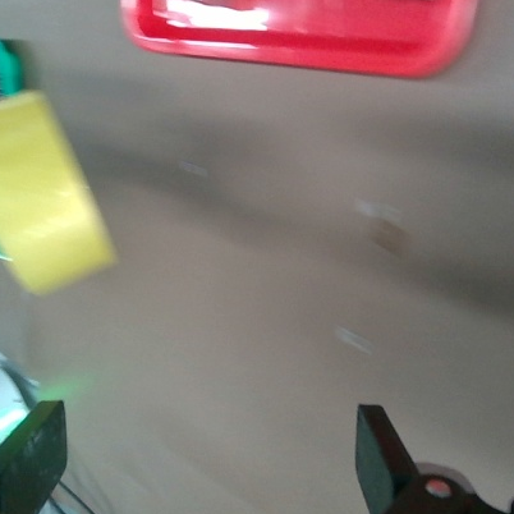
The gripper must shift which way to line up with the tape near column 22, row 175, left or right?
From what I can see, left.
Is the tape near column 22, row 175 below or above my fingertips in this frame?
In the frame, the tape near column 22, row 175 is above the fingertips.
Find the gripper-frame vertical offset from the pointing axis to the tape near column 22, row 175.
It's 79 mm up.
